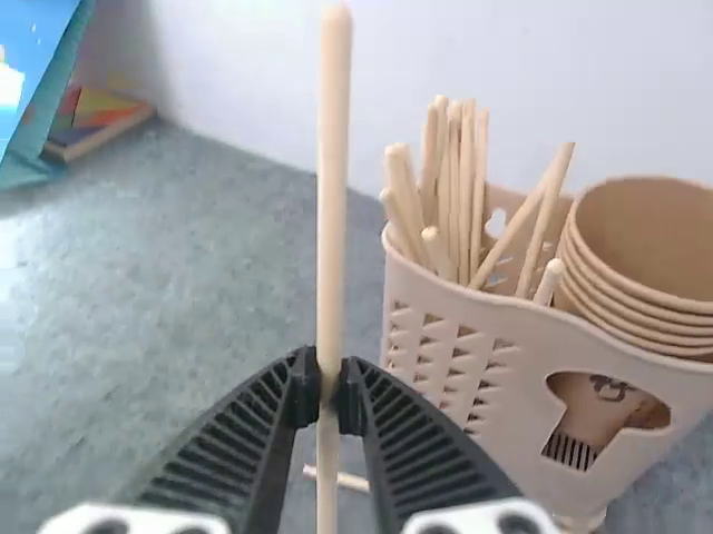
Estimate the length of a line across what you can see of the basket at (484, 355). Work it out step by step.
Physical size ≈ 15.3 cm
Edges: (384, 251), (658, 460)
Apparent size = √((658 − 384)² + (460 − 251)²) = 345 px
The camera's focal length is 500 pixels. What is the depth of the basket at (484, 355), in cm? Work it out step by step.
Depth = focal length × physical size / apparent size = 500 × 15.3 / 345 = 22.2 cm
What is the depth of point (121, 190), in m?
0.473
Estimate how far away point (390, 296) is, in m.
0.223
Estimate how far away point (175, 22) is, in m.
0.473
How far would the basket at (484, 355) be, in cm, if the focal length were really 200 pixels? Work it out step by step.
Depth = focal length × physical size / apparent size = 200 × 15.3 / 345 = 8.9 cm
